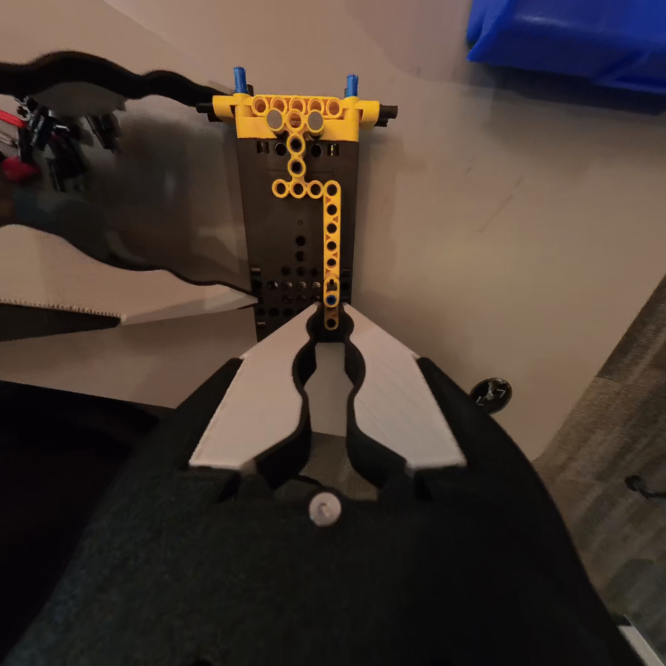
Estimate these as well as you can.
### Depth estimate for the point at (212, 145), please.
15.2 cm

### How much further from the camera does the point at (647, 370) appear to be than the point at (491, 118)?
95.6 cm

### Where along the depth axis is the point at (148, 439), counting from the camera?
7.0 cm

